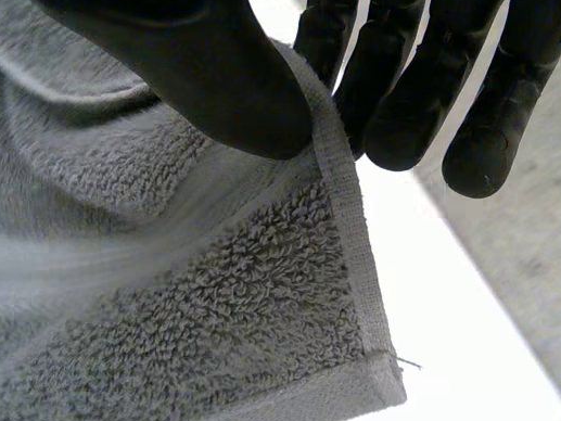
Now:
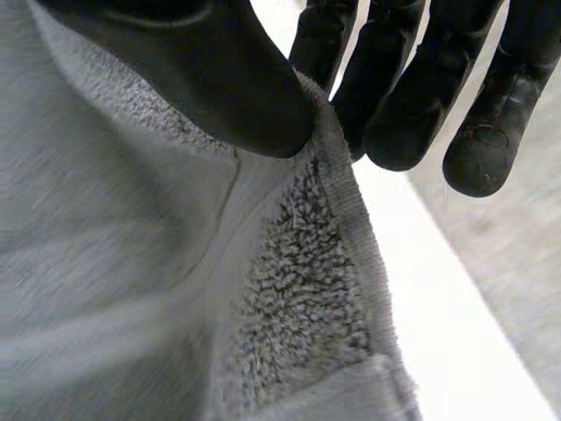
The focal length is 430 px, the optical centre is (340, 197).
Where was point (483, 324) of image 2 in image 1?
[539, 388]
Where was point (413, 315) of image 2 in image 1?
[453, 380]
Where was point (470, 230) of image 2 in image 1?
[519, 273]
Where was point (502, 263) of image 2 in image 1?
[560, 312]
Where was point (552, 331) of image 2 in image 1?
out of view
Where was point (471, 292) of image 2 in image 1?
[523, 347]
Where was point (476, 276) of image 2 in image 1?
[528, 327]
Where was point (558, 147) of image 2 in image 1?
out of view
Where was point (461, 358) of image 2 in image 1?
out of view
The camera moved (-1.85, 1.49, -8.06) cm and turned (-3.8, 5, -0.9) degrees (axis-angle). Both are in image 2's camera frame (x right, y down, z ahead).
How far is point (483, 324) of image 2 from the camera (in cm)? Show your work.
In image 1: (539, 388)
Lens distortion: small
With the camera's turn undone = (539, 388) rotated by (3.8, -5, 0.9) degrees = (488, 352)
Parallax in y = 352 − 324 = 28 px
Pixels from centre = 352 − 197 = 155 px
Depth = (focal length × move down − pixels from centre × move ahead) ÷ parallax = (430 × 1.49 − 155 × (-8.06)) ÷ 28 = (640.7 − (-1249.3)) ÷ 28 = 1890 ÷ 28 = 67.5 cm
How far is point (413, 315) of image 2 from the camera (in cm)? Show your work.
In image 1: (453, 380)
Lens distortion: small
With the camera's turn undone = (453, 380) rotated by (3.8, -5, 0.9) degrees = (409, 346)
Parallax in y = 346 − 315 = 31 px
Pixels from centre = 346 − 197 = 149 px
Depth = (focal length × move down − pixels from centre × move ahead) ÷ parallax = (430 × 1.49 − 149 × (-8.06)) ÷ 31 = (640.7 − (-1200.94)) ÷ 31 = 1841.64 ÷ 31 = 59.4 cm
